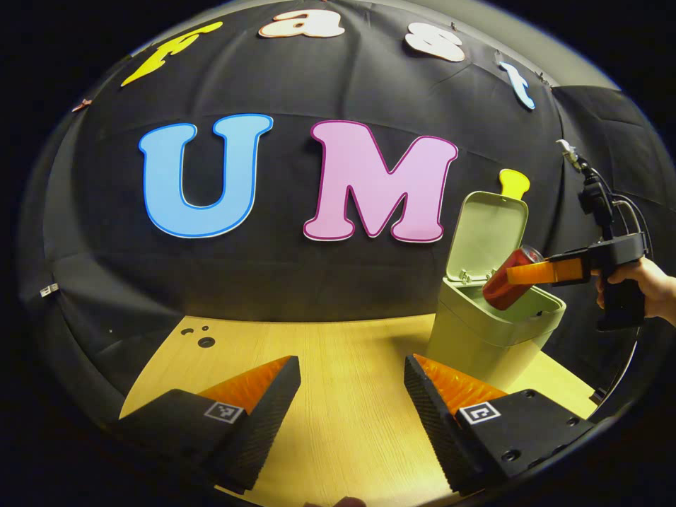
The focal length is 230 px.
The pale green bin at 486,337 is at a depth of 248mm.
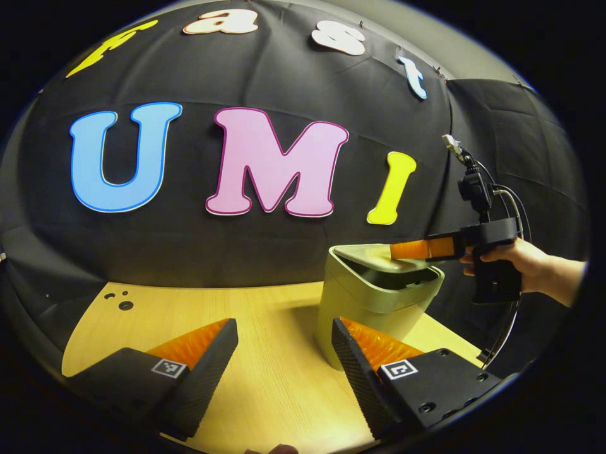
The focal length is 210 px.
The wooden table at 258,316 is at a depth of 521mm.
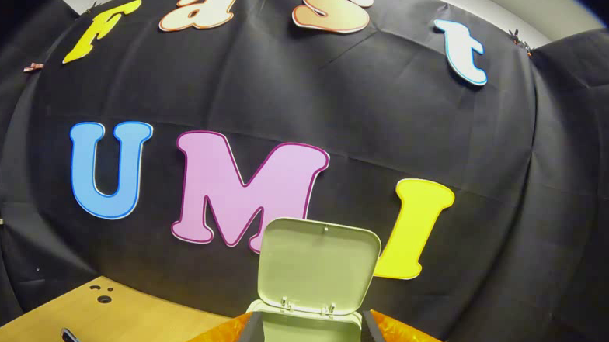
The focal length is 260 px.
Point 172,338 is at a depth of 454mm.
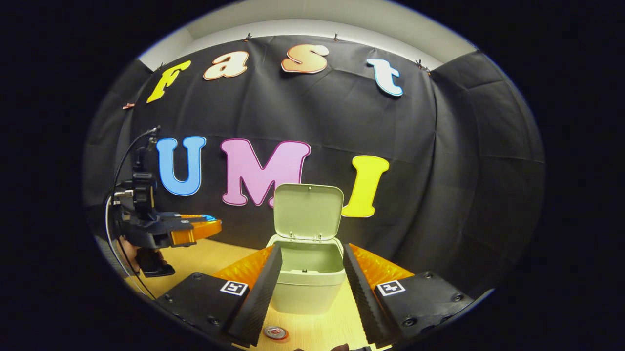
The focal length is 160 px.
The bin at 307,280 is at a depth of 278mm.
